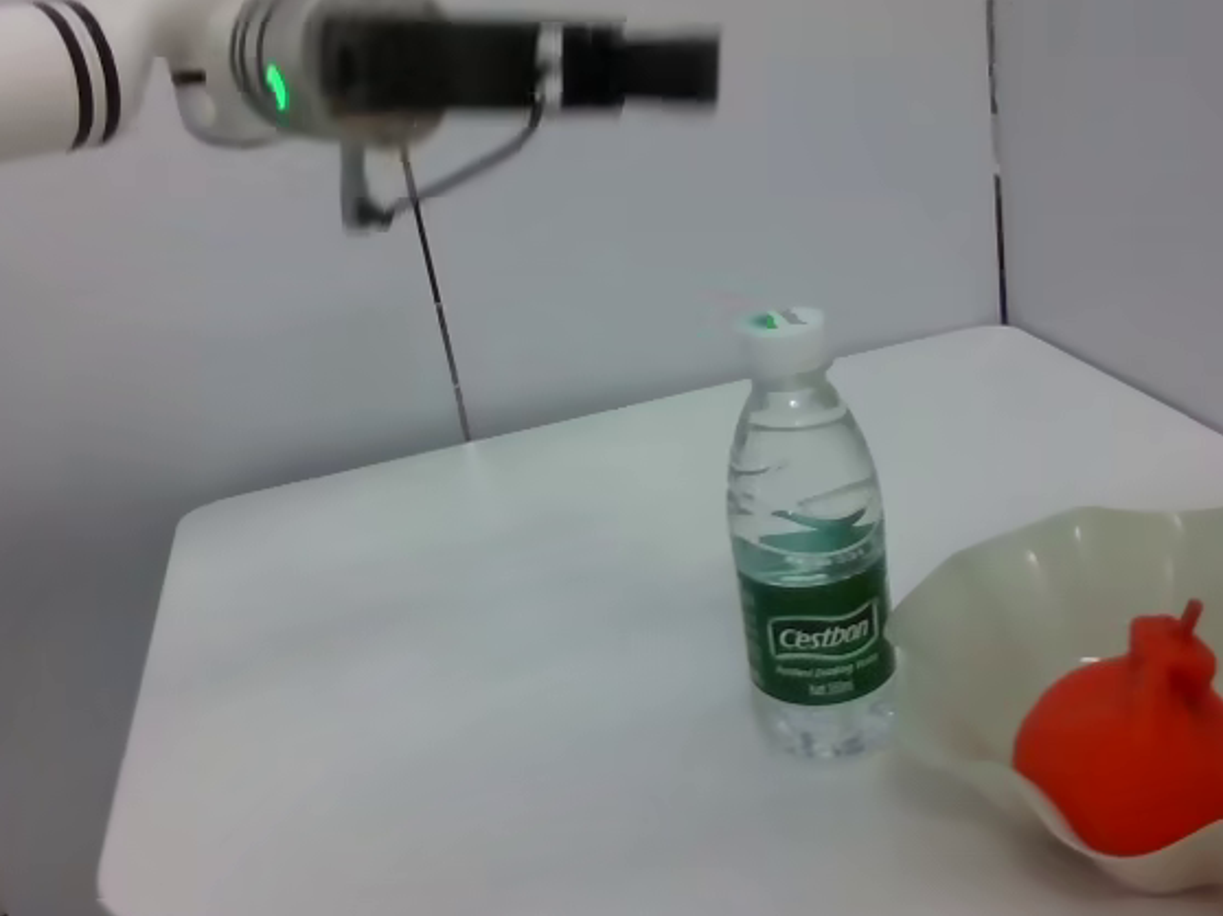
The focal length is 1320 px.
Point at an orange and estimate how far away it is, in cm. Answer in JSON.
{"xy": [1140, 741], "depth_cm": 43.2}
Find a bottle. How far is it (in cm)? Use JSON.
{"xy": [809, 575], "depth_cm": 50.0}
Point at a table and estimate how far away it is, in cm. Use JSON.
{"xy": [518, 662], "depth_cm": 64.4}
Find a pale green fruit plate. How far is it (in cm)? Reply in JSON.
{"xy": [974, 625], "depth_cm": 54.0}
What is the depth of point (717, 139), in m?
0.895
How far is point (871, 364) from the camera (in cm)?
94.8
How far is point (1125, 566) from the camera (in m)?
0.564
